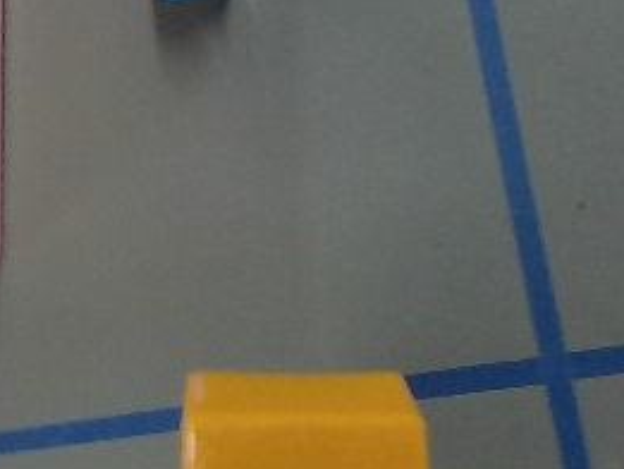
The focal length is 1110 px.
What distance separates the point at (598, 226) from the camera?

That's 42.0 centimeters.

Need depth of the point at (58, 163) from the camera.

Somewhere near 48.7 centimeters.

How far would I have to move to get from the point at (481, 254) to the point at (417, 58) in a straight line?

About 8.1 centimeters apart.

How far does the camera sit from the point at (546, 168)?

I'd estimate 42.7 centimeters.

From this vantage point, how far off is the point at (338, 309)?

Maybe 44.7 centimeters.

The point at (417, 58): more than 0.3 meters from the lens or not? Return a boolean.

true

